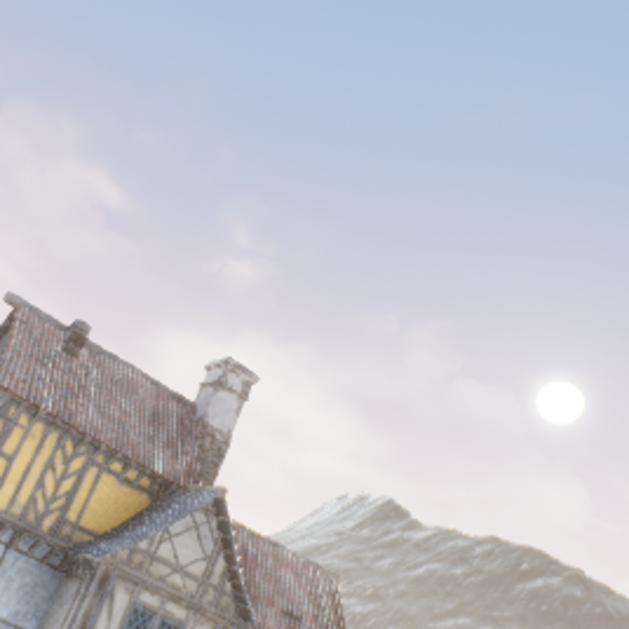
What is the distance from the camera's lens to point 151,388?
23.8 m

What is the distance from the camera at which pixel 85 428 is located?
785 inches

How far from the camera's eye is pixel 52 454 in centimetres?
1946

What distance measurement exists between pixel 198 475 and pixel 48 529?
16.4ft

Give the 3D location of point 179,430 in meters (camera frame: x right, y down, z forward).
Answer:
(-4.50, 3.83, 23.48)

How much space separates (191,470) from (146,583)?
4284mm

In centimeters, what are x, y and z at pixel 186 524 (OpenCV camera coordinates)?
(-362, 581, 1990)

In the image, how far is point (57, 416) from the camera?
19.3m

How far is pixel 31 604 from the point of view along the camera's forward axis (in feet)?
62.7

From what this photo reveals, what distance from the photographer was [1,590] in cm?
1861

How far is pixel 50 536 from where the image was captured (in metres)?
19.1

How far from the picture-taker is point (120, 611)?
18.3 m

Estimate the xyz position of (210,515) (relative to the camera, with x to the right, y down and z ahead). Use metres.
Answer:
(-3.05, 5.65, 20.37)

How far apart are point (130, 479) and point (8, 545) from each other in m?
3.83

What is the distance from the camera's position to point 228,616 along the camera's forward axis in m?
20.1
